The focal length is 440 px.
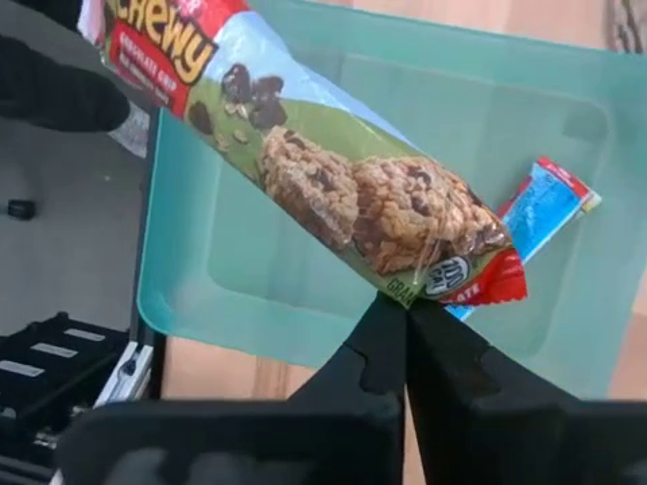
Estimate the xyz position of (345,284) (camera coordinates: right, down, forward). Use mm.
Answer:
(15, 28, 288)

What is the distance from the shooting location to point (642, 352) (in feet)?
0.855

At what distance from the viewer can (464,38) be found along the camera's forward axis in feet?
0.826

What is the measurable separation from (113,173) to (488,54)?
3.173 ft

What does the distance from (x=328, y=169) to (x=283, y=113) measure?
0.014 metres

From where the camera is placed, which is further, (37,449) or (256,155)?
(37,449)

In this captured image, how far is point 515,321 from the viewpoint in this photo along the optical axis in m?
0.272

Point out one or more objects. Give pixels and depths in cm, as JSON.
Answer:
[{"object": "chewy bar", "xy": [325, 175], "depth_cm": 8.3}]

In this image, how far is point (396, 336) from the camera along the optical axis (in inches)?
3.04

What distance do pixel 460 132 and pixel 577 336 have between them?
0.492 ft

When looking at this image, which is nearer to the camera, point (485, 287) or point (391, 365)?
point (391, 365)

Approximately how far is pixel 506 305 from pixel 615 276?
0.069 m

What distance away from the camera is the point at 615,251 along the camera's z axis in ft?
0.837

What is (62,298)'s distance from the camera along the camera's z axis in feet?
3.613

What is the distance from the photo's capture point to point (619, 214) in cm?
25.1

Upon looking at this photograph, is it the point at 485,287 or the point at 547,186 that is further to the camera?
the point at 547,186

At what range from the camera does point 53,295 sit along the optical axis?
3.633ft

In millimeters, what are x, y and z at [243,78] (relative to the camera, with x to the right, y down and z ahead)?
(-15, -32, 85)
